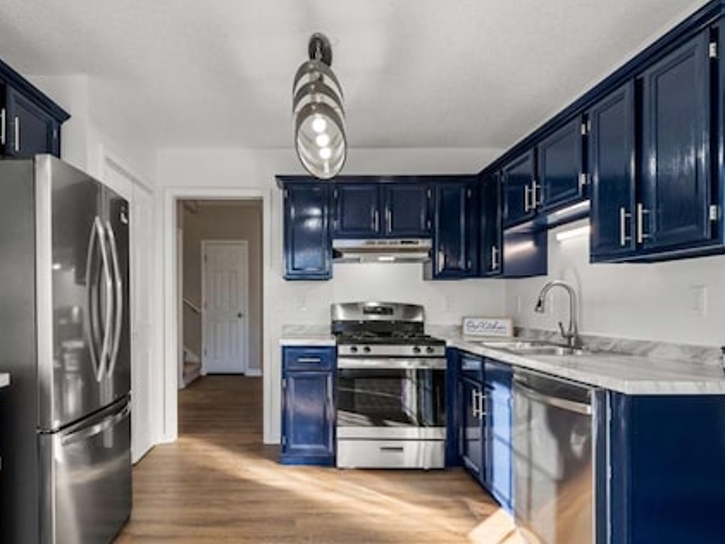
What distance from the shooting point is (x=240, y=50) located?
2793 millimetres

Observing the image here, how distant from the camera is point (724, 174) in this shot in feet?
6.61

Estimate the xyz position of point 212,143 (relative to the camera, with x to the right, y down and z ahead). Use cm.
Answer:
(-125, -105, 439)

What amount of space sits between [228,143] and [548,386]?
10.4 feet

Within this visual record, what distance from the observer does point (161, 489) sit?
10.6 ft

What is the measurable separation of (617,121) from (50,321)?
8.29ft

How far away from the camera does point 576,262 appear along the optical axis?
11.8ft

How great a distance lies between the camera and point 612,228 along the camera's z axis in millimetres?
2593

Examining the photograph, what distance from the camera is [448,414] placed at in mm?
3912

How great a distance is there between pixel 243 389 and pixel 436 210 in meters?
4.01

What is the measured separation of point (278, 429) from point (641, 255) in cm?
310

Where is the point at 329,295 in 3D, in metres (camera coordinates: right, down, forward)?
(-0.29, 0.20, 4.57)

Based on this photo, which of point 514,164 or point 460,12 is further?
point 514,164

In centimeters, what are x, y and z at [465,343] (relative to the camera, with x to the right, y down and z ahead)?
(69, 50, 379)

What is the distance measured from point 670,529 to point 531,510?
0.70m

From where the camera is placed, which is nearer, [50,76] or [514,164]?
[50,76]

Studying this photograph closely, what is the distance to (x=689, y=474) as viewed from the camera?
1.97 m

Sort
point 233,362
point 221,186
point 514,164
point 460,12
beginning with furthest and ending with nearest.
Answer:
1. point 233,362
2. point 221,186
3. point 514,164
4. point 460,12

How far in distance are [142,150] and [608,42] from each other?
10.1 ft

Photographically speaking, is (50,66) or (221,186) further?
(221,186)

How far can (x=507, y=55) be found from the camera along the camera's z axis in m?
3.03

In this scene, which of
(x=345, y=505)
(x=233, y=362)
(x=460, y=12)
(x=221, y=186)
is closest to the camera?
(x=460, y=12)

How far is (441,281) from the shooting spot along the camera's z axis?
184 inches
